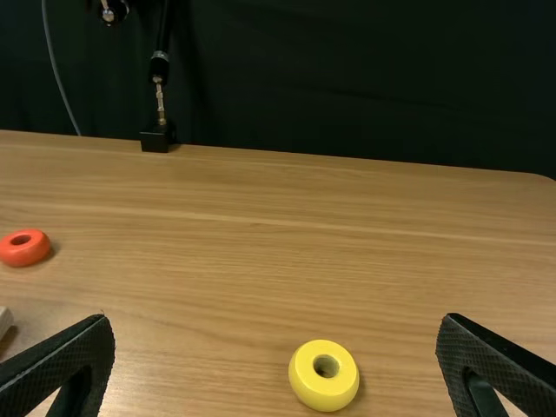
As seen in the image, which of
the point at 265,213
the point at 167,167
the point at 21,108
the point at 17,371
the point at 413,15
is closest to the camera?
the point at 17,371

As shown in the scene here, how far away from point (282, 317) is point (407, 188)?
12.92 inches

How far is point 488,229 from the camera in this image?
43.7 cm

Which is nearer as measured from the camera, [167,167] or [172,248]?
[172,248]

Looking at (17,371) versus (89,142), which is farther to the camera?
(89,142)

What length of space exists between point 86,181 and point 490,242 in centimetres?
54.6

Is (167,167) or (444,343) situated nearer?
(444,343)

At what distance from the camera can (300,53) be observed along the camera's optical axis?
0.627 m

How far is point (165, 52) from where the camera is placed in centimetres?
58.1

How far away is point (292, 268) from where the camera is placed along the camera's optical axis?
349 millimetres

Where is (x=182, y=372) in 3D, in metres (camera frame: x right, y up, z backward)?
(-0.065, -0.119, -0.245)

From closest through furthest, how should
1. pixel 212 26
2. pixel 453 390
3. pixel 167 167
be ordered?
pixel 453 390 → pixel 167 167 → pixel 212 26

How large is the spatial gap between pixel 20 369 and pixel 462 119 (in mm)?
743

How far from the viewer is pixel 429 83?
0.622 metres

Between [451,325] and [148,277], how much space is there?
292 mm

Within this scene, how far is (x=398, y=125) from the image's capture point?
0.666m

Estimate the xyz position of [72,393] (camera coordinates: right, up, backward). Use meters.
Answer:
(-0.049, -0.045, -0.082)

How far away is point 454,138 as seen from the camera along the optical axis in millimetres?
664

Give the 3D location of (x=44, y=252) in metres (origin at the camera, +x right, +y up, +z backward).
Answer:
(-0.227, -0.042, -0.333)

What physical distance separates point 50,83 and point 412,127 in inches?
29.35

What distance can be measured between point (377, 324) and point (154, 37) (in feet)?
2.033

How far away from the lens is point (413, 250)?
388mm

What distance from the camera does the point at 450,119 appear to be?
2.124 ft
